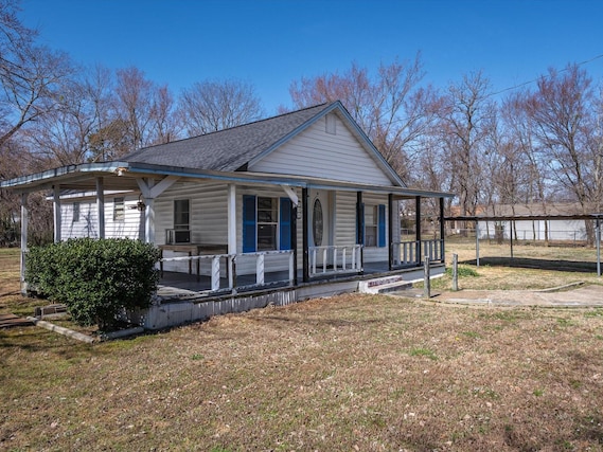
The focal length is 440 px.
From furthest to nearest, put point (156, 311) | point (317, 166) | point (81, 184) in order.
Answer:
1. point (317, 166)
2. point (81, 184)
3. point (156, 311)

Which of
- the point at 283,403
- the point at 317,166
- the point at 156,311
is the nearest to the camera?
the point at 283,403

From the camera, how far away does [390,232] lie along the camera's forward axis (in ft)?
42.9

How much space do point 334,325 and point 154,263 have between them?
323 centimetres

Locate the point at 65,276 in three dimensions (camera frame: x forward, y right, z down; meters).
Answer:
(6.63, -3.52, 0.76)

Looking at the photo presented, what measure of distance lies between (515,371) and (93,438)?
462cm

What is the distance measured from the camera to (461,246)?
33.3m

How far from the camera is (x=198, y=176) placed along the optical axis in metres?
7.78

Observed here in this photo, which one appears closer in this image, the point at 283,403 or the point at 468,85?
the point at 283,403

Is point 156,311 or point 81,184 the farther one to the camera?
point 81,184

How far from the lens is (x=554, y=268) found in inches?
713

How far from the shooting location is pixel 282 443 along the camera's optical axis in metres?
3.66

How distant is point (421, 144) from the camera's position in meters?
36.7

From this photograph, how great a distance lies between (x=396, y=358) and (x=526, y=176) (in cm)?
3715

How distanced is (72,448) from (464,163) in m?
39.3

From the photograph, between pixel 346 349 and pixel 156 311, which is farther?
pixel 156 311

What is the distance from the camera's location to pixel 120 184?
10.4 m

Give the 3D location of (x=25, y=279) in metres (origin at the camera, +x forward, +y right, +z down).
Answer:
(10.51, -6.50, 1.27)

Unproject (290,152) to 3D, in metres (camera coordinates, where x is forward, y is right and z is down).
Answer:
(12.50, -0.30, -2.06)

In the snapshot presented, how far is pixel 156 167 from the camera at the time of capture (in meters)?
7.25

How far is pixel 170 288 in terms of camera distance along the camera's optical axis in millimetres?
9462

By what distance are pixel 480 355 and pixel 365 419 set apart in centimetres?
266

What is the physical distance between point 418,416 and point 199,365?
278 centimetres
